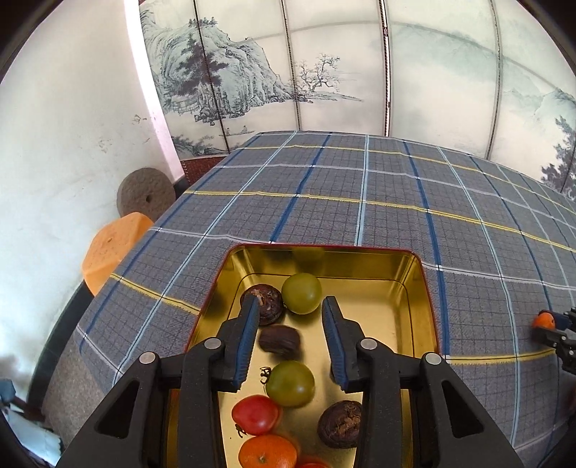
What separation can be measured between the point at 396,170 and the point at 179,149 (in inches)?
60.94

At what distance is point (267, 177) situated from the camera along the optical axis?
1.288ft

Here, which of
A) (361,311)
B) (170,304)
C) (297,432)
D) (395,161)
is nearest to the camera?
(297,432)

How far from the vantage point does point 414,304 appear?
0.543 ft

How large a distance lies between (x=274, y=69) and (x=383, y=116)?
58.7 centimetres

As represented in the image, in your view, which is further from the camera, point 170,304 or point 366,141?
point 366,141

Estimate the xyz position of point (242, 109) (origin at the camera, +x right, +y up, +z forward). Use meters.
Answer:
(-0.259, 0.755, 1.065)

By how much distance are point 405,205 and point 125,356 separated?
416 mm

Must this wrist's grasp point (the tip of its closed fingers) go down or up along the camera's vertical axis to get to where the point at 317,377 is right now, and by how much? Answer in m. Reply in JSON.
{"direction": "down", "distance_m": 0.074}

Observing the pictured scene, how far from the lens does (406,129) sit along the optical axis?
28.11 inches

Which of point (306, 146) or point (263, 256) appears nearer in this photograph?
point (263, 256)

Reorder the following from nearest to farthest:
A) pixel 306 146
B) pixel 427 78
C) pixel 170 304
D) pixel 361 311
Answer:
1. pixel 361 311
2. pixel 170 304
3. pixel 306 146
4. pixel 427 78

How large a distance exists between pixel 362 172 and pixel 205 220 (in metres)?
0.282

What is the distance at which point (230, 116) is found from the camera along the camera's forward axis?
1.110 m

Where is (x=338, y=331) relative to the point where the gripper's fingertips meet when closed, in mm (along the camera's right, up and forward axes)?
(20, 0, -47)

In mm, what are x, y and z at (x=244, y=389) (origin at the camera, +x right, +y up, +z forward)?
(-37, -121, 154)

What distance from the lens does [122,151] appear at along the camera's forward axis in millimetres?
1062

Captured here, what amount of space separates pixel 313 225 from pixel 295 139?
357 millimetres

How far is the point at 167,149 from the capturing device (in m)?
1.387

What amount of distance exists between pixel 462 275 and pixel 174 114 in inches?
65.36

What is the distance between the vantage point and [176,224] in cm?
32.7

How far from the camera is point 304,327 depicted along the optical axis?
189mm

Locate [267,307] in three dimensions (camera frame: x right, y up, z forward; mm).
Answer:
(-18, -55, 184)

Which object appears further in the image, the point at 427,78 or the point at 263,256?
the point at 427,78

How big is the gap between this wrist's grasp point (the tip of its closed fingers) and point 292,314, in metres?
0.076

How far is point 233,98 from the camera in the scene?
1.023 m

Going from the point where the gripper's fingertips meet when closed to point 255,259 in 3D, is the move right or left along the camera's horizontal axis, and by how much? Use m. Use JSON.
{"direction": "left", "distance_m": 0.032}
